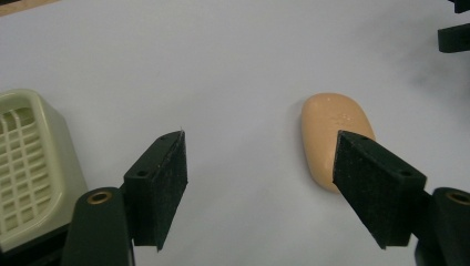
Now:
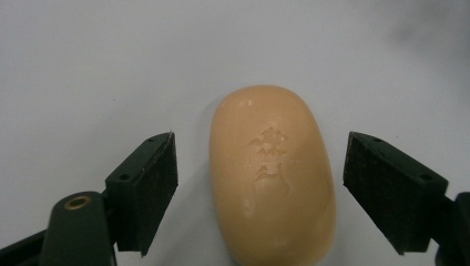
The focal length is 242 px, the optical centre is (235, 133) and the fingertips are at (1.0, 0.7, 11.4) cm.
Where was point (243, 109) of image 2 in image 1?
[320, 107]
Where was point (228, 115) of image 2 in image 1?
[311, 110]
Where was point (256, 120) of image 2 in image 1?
[329, 115]
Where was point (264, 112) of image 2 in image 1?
[333, 111]
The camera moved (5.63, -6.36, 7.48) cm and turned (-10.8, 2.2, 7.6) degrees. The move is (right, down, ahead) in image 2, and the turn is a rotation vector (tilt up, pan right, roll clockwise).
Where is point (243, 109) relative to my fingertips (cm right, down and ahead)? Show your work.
Match in image 1: (320, 107)
Lens distortion: small
Without the rotation = (320, 107) rotated by (10.8, -2.2, -7.6) degrees = (306, 49)
Disparity in x = 306 - 243 = 63 px
Pixels from centre = 306 - 235 = 71 px
Depth = (focal length * move right - pixels from centre * move ahead) / disparity = (242 * 5.63 - 71 * 7.48) / 63 = (1362.46 - 531.08) / 63 = 831.38 / 63 = 13.2 cm
Right of the camera = (x - centre x) * depth / focal length = (243 - 235) * 13.2 / 242 = 0.4 cm
Down from the camera = (y - centre y) * depth / focal length = (109 - 133) * 13.2 / 242 = -1.3 cm
Offset = (right, down, depth) - fingertips = (0.4, -1.3, 13.2) - (1.0, 0.7, 11.4) = (-0.6, -2.0, 1.8) cm
Would the fingertips close on that exact spot? no
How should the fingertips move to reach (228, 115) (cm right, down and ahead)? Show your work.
Match in image 1: (311, 110)
Lens distortion: small
Without the rotation = (311, 110) rotated by (10.8, -2.2, -7.6) degrees = (297, 54)
Disparity in x = 297 - 228 = 69 px
Pixels from centre = 297 - 235 = 62 px
Depth = (focal length * move right - pixels from centre * move ahead) / disparity = (242 * 5.63 - 62 * 7.48) / 69 = (1362.46 - 463.76) / 69 = 898.7 / 69 = 13.0 cm
Right of the camera = (x - centre x) * depth / focal length = (228 - 235) * 13.0 / 242 = -0.4 cm
Down from the camera = (y - centre y) * depth / focal length = (115 - 133) * 13.0 / 242 = -1.0 cm
Offset = (right, down, depth) - fingertips = (-0.4, -1.0, 13.0) - (1.0, 0.7, 11.4) = (-1.4, -1.7, 1.6) cm
Would the fingertips close on that exact spot? no
